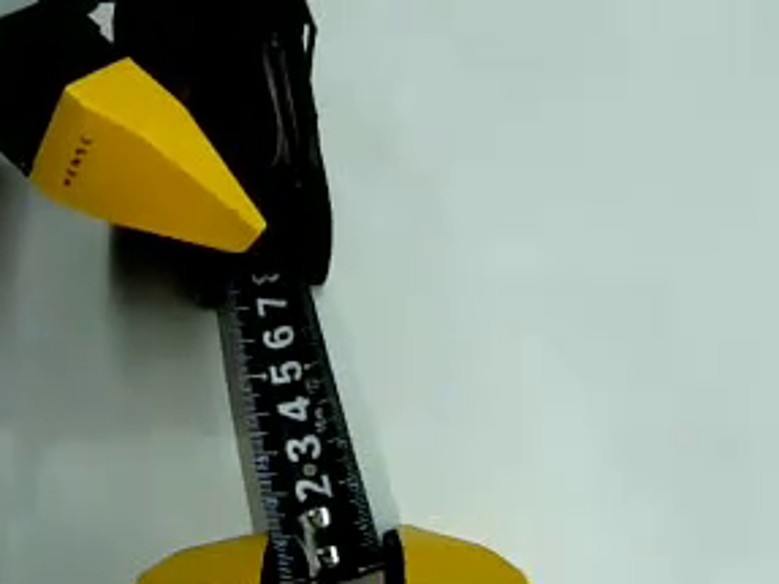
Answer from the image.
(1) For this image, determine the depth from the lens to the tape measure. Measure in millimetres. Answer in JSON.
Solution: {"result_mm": 131}
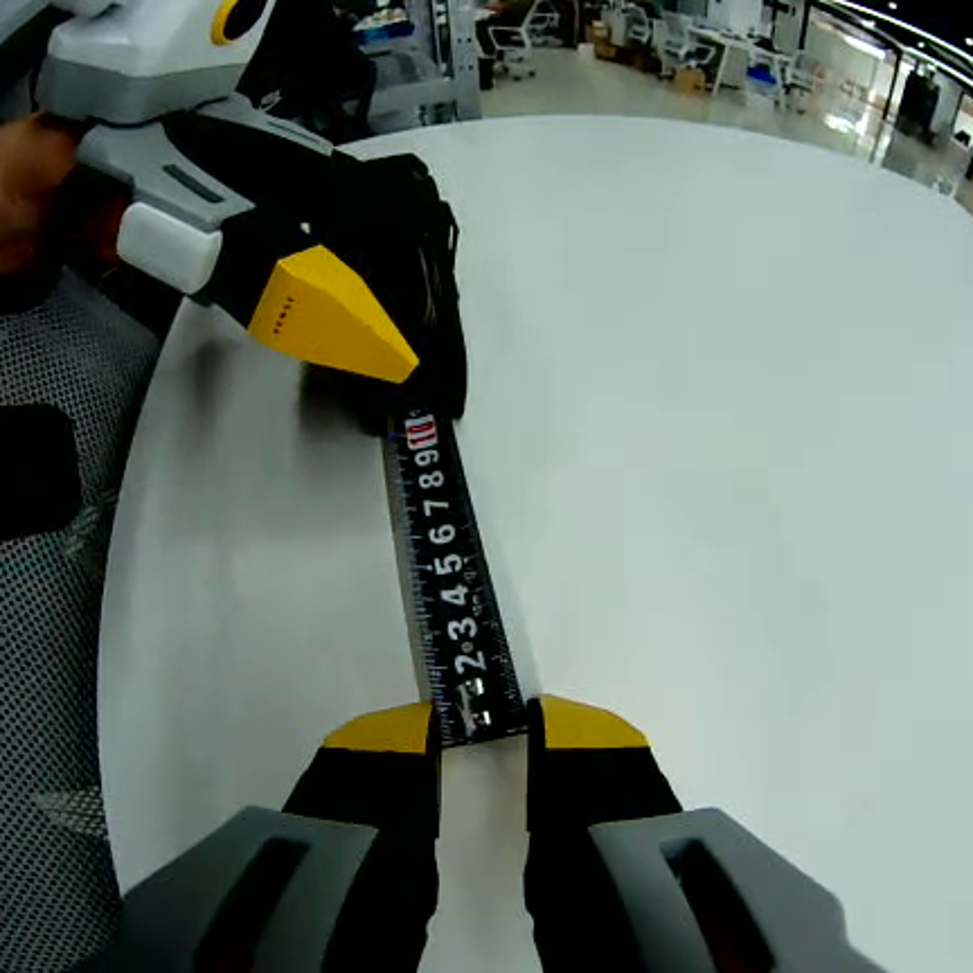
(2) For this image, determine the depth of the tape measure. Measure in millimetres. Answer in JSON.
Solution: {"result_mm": 118}
